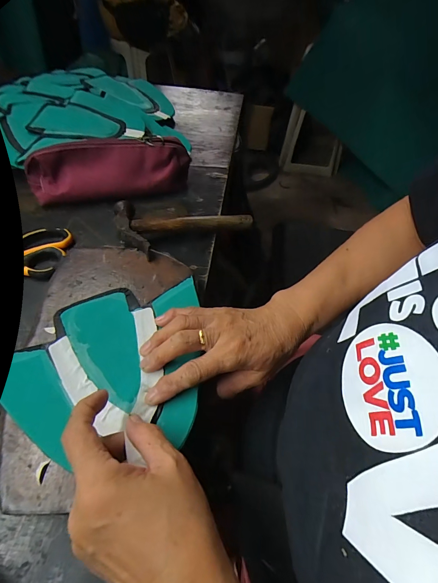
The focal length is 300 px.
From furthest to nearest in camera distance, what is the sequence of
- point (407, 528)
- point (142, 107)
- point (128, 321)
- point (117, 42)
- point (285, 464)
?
point (117, 42) → point (142, 107) → point (128, 321) → point (285, 464) → point (407, 528)

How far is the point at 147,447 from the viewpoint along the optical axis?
0.210 m

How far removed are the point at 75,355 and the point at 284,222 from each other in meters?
1.398

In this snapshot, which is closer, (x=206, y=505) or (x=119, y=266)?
(x=206, y=505)

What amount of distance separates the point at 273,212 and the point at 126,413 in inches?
57.94

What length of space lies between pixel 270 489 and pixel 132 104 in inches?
26.28

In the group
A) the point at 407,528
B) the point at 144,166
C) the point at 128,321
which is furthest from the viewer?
the point at 144,166

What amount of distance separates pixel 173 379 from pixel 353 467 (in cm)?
14.8

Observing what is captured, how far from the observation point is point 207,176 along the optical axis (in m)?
0.513

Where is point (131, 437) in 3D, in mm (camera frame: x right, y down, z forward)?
(-64, 107, 222)

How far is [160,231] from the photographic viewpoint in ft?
1.328

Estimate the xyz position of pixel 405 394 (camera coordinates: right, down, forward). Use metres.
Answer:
(0.100, 0.055, 0.162)

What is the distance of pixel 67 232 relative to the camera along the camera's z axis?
16.12 inches

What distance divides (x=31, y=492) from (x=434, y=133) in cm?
211.4

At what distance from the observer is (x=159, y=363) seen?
0.272 m

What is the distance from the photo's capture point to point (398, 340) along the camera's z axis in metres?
0.174

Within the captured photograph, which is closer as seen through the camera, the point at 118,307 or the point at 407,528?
the point at 407,528

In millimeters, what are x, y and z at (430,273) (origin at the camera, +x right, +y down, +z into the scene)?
(121, -10, 173)

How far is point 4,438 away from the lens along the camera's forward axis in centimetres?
25.1

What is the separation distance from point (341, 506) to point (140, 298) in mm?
259

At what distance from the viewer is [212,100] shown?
0.694 m

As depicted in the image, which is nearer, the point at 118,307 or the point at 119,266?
the point at 118,307

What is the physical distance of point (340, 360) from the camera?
20.8 centimetres
